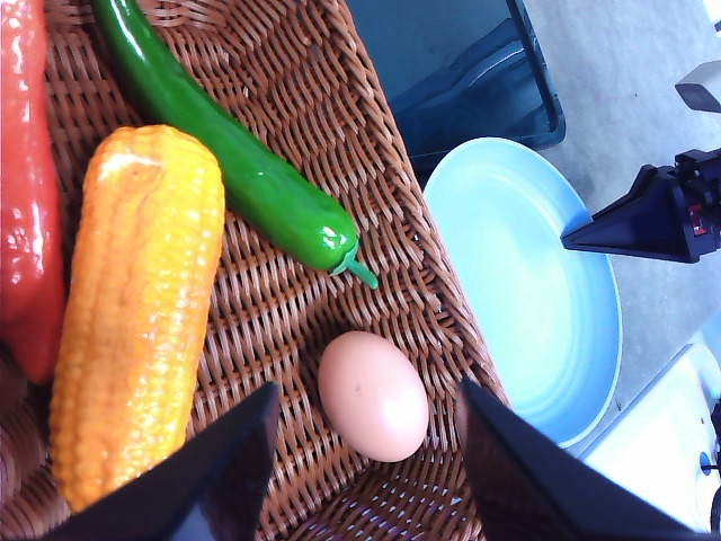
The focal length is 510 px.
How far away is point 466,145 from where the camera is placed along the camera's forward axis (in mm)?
328

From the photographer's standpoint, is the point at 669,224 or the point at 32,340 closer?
the point at 32,340

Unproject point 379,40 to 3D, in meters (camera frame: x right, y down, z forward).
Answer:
(0.003, -0.147, 0.328)

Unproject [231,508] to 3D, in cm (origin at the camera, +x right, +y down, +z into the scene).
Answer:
(-2.5, 4.2, 9.1)

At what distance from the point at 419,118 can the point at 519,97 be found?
126 mm

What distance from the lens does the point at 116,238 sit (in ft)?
0.545

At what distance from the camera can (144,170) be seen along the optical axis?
0.173 m

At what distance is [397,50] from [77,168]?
0.706ft

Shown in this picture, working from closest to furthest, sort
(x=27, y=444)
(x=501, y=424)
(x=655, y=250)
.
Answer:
1. (x=501, y=424)
2. (x=27, y=444)
3. (x=655, y=250)

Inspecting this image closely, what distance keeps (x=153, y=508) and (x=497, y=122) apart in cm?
36.7

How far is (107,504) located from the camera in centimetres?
7.4

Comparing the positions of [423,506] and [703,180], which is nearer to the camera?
[423,506]

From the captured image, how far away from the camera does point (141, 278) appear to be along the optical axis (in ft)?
0.538

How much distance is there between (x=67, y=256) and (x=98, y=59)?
0.091 m

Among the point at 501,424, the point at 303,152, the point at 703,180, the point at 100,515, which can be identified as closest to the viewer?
the point at 100,515

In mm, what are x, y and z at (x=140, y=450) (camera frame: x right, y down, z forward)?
(-73, 56, 160)

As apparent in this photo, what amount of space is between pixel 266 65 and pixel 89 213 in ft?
0.399

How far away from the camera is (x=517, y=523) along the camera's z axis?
0.086m

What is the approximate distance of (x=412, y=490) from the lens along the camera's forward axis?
0.237 metres

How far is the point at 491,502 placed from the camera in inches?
3.87

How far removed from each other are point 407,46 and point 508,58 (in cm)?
11.5

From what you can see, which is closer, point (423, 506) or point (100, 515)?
point (100, 515)

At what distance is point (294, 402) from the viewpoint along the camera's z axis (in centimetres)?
23.4
